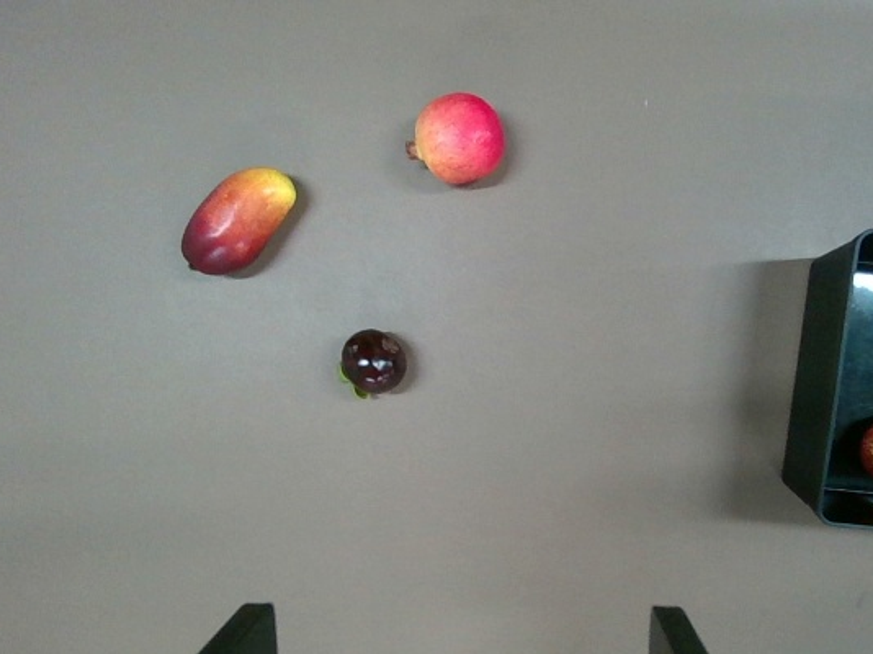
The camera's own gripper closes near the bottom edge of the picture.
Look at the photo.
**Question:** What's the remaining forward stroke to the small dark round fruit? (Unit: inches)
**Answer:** 16.5 in

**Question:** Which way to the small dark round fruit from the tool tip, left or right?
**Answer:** left

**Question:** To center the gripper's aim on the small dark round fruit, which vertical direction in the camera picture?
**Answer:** up

